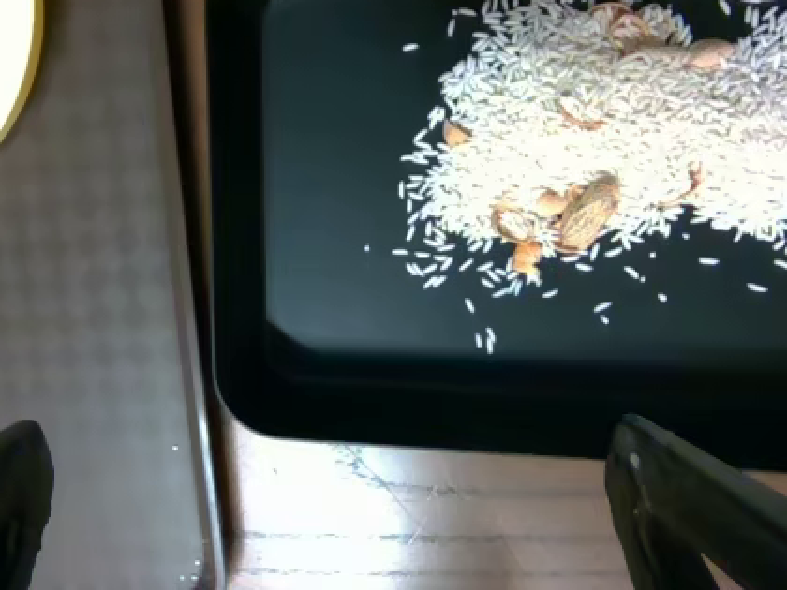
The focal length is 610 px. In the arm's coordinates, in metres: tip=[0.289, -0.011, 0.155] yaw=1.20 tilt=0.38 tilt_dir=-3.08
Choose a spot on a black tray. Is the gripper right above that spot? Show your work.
Black tray: pixel (765, 373)
Where the gripper would land: (382, 299)
Error right in the image ~ 0.149 m
Error up in the image ~ -0.024 m
Image right, in the arm's axes = (cos(yaw), sin(yaw)) = (cos(1.20), sin(1.20)) = (0.362, 0.932)
Image up, in the arm's axes = (-sin(yaw), cos(yaw)) = (-0.932, 0.362)
Move = error right * image right + error up * image up = 0.149 * (0.362, 0.932) + (-0.024) * (-0.932, 0.362) = (0.076, 0.130) m
Goal = tip + move = (0.289, -0.011) + (0.076, 0.130) = (0.365, 0.119) m
Distance to move = sqrt(0.076**2 + 0.130**2) = 0.151 m
Lined up (within 0.02 m)? 0.151 >= 0.02, so no
